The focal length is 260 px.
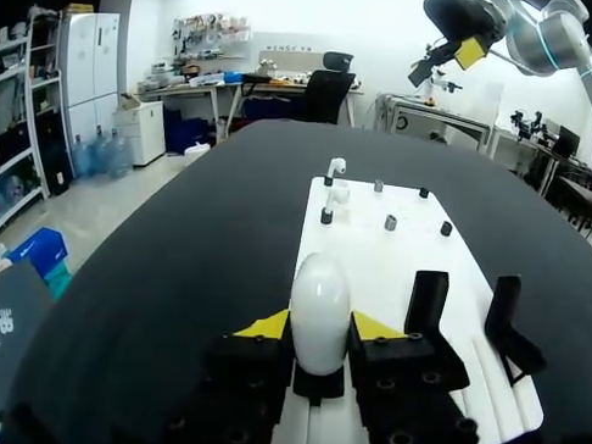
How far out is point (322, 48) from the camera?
2.461 metres

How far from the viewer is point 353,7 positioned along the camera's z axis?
2140mm

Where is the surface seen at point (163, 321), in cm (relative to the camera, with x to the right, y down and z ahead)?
(-8.9, 6.5, 14.5)

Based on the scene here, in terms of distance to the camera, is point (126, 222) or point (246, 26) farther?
point (246, 26)

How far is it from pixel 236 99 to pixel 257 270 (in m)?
2.642

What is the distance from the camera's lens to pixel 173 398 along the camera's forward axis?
0.338 ft

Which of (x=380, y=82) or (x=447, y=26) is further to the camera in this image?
(x=380, y=82)

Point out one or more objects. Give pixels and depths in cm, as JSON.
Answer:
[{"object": "case", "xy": [319, 309], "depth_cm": 8.4}]

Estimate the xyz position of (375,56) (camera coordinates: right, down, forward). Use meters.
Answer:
(0.867, -1.904, 2.408)

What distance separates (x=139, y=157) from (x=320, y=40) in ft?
7.714

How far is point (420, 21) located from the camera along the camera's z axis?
2.058 meters

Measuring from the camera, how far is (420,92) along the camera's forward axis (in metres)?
2.444

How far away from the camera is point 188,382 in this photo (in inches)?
4.45

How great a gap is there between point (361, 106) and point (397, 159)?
2687mm

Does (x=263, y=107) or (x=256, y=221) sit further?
(x=263, y=107)

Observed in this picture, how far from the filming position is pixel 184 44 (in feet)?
8.501

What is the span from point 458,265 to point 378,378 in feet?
0.553

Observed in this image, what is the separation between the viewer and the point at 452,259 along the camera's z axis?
19.4 cm
